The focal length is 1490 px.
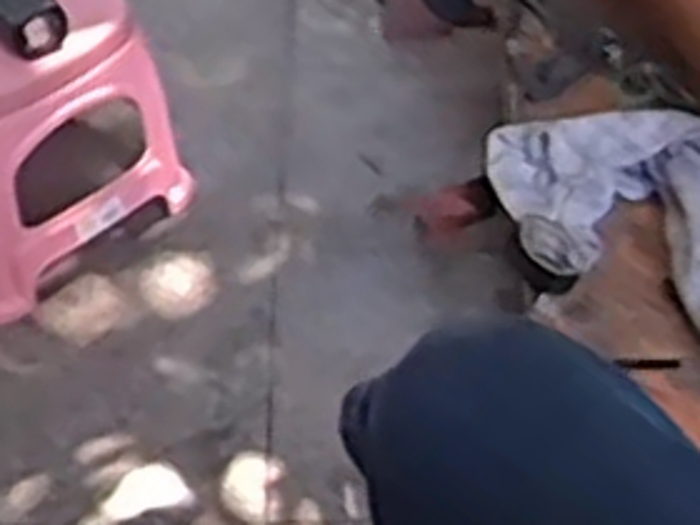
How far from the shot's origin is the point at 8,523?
1159 mm

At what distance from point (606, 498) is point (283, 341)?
0.688 m

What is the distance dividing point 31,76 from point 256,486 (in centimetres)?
37.8

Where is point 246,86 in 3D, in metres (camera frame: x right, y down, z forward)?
(-0.104, -0.177, 1.495)

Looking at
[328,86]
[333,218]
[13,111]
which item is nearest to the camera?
[13,111]

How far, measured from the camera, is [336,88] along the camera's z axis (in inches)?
60.71

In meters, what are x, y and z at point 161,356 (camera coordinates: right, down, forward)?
(-0.157, 0.078, 1.264)

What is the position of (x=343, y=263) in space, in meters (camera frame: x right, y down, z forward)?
(-0.005, 0.001, 1.349)

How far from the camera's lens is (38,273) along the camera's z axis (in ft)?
4.196

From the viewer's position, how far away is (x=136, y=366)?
125.4 cm

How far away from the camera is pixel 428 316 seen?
4.317 ft

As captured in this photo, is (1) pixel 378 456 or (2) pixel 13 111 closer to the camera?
(1) pixel 378 456

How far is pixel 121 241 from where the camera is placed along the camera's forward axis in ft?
4.492

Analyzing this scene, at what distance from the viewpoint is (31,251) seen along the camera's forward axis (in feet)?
4.179

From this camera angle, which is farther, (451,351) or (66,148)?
(66,148)

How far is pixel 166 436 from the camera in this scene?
1213 mm

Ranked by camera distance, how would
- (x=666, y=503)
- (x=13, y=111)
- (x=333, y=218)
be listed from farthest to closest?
1. (x=333, y=218)
2. (x=13, y=111)
3. (x=666, y=503)

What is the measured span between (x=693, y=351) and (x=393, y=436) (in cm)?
48.9

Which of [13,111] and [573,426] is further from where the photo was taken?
[13,111]

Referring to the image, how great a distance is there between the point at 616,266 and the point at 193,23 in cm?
67.5

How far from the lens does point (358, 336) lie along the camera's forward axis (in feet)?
4.251

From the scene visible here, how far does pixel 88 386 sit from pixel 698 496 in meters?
0.712

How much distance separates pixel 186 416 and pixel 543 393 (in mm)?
621
